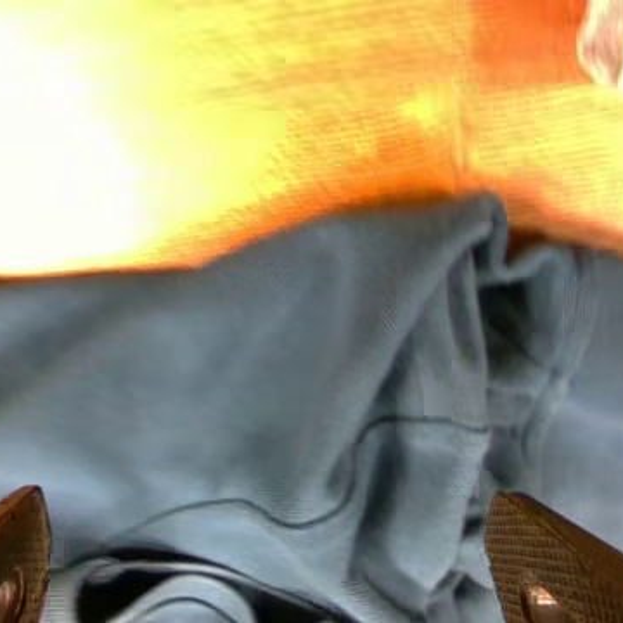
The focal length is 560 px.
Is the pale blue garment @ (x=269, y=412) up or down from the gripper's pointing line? down
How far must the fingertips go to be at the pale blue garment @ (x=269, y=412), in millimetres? 110 mm
